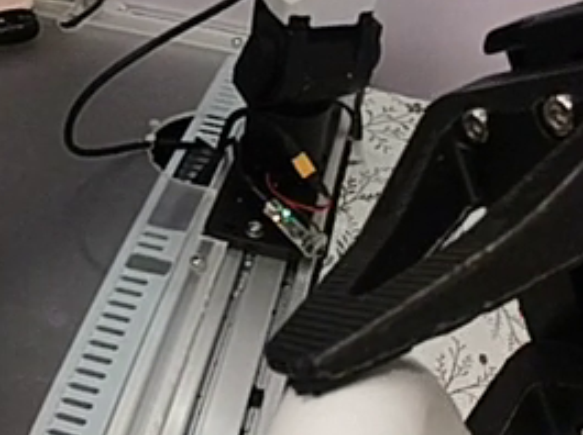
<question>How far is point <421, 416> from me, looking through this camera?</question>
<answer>Around 9.5 centimetres.</answer>
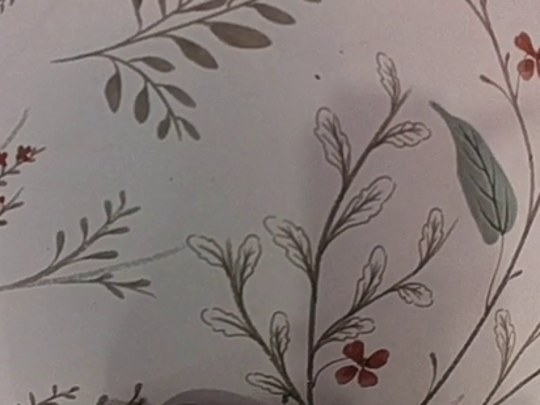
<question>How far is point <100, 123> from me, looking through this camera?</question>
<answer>Around 9.4 centimetres.</answer>
